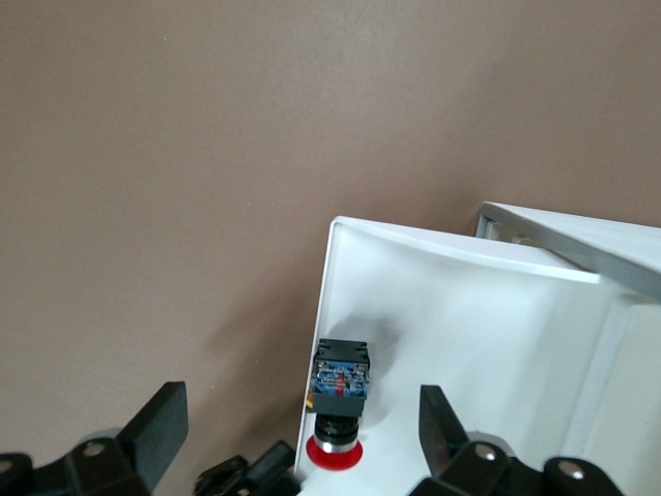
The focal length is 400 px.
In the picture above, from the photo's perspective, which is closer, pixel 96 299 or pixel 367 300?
pixel 367 300

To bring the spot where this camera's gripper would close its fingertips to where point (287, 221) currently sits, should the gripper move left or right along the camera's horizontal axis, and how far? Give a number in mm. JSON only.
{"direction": "left", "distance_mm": 35}

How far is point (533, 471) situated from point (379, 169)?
31.0 cm

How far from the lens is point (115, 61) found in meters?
0.37

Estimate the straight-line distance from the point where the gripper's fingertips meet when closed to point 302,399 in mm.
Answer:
314

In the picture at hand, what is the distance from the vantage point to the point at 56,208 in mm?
413

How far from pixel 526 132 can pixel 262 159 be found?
9.75 inches

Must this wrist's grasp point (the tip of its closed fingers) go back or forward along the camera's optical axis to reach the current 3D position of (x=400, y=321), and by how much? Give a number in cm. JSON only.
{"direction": "forward", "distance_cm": 10.0}

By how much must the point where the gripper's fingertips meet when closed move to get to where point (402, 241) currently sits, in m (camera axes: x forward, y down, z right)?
(0.058, -0.064, 0.049)

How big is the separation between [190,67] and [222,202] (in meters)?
0.13

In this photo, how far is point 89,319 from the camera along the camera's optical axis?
0.45m

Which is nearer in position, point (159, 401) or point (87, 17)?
point (159, 401)

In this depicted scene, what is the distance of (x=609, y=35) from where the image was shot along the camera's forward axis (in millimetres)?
341

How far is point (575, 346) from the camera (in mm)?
231

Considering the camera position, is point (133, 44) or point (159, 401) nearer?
point (159, 401)

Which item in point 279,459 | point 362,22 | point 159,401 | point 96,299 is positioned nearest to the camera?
point 159,401

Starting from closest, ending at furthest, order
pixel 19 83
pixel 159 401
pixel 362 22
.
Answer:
pixel 159 401, pixel 362 22, pixel 19 83

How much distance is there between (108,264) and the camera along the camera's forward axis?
0.43 metres

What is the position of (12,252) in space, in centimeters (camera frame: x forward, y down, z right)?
(43.0, 0.3, -34.8)

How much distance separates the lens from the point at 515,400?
25.9cm

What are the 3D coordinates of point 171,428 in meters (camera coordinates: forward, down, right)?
(0.137, 0.062, -0.055)

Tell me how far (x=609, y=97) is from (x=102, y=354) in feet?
1.91

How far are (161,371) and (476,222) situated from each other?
0.38 meters

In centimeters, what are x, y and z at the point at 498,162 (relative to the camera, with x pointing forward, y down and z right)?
(37.4, -8.2, 15.5)

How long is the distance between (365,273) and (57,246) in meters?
0.36

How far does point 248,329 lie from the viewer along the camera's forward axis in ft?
1.43

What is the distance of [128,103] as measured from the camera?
380mm
